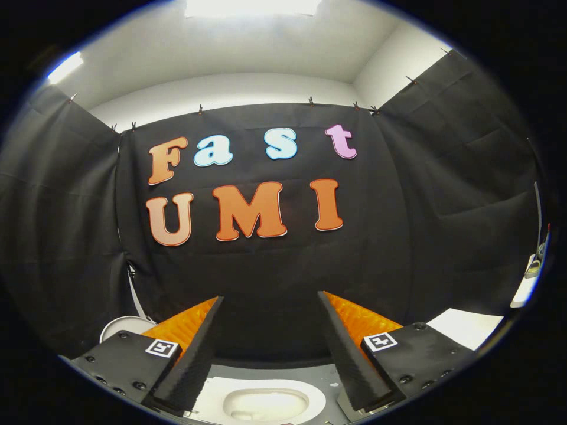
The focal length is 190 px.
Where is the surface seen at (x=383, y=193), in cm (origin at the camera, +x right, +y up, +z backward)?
(64.9, 14.3, -113.2)

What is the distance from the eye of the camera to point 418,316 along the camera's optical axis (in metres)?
0.89

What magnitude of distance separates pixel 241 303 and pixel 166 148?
126.7cm

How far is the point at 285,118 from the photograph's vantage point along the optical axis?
1.24 meters

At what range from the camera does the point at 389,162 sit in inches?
46.14

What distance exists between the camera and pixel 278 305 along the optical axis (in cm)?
99.6

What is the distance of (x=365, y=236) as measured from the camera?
109.8cm

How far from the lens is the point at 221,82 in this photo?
6.042ft

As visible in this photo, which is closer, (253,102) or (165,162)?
(165,162)

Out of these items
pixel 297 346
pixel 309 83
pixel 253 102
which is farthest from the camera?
pixel 309 83

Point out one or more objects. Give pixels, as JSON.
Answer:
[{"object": "toilet", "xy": [264, 402]}]

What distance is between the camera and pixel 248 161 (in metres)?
1.13

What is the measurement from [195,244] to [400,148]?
1.53 meters

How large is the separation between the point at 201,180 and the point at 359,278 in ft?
3.87

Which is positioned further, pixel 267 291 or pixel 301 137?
pixel 301 137

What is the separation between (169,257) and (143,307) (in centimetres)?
57.0

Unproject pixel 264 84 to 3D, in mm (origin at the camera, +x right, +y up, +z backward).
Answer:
(-202, 1877, -1927)

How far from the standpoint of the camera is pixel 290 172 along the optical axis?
112.4 cm
